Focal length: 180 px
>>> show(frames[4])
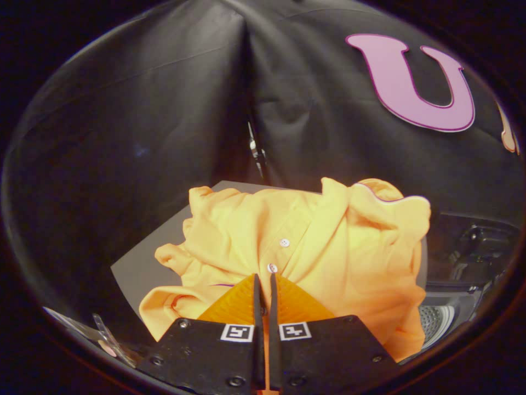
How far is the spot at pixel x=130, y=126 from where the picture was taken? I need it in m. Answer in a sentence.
By my estimate, the spot at pixel x=130, y=126 is 0.268 metres from the camera.
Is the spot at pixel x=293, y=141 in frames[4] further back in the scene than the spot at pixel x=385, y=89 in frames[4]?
yes
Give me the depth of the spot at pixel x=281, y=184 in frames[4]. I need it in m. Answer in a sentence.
The spot at pixel x=281, y=184 in frames[4] sits 0.606 metres from the camera.
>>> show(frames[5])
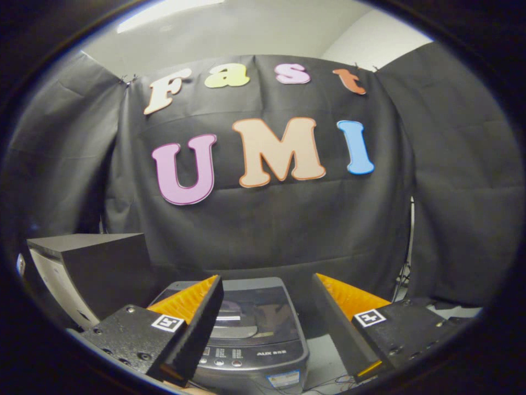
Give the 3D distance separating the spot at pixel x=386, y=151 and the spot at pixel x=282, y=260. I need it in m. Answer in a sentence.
The spot at pixel x=282, y=260 lies at a distance from the spot at pixel x=386, y=151 of about 0.581 metres.
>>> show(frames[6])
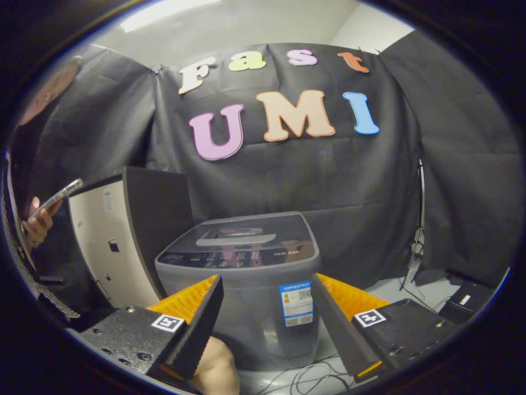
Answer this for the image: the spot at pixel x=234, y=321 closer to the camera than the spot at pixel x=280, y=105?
yes
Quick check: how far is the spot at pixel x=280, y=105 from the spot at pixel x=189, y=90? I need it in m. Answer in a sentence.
Taking depth into account, the spot at pixel x=280, y=105 and the spot at pixel x=189, y=90 are 0.497 metres apart.
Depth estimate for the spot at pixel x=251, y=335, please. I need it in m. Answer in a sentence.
The distance from the camera to the spot at pixel x=251, y=335 comes out to 0.219 metres.
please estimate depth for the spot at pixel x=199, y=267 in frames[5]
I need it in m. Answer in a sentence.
Seen from the camera, the spot at pixel x=199, y=267 in frames[5] lies at a depth of 0.501 metres.
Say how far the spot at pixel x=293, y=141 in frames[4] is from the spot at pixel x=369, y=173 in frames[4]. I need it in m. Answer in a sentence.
Going straight from the spot at pixel x=293, y=141 in frames[4] to the spot at pixel x=369, y=173 in frames[4] covers 0.239 metres.
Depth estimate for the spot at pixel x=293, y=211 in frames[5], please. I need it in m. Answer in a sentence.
The spot at pixel x=293, y=211 in frames[5] appears at a camera distance of 0.516 metres.
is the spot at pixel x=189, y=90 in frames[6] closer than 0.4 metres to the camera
no
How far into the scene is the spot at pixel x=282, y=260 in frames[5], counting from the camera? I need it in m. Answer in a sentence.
The range from the camera to the spot at pixel x=282, y=260 in frames[5] is 0.510 metres.
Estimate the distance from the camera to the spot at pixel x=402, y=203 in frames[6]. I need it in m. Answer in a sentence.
The camera sees the spot at pixel x=402, y=203 in frames[6] at a depth of 0.672 metres.
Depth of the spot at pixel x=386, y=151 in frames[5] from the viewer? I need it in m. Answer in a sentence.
Measured from the camera, the spot at pixel x=386, y=151 in frames[5] is 0.533 metres away.
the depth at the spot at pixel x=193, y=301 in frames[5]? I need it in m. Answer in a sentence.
Relative to the camera, the spot at pixel x=193, y=301 in frames[5] sits at a depth of 0.095 metres.
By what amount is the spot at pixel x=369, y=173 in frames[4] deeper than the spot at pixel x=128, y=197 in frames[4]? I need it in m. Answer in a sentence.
The camera's distance to the spot at pixel x=369, y=173 in frames[4] is greater than its distance to the spot at pixel x=128, y=197 in frames[4] by 0.099 metres.
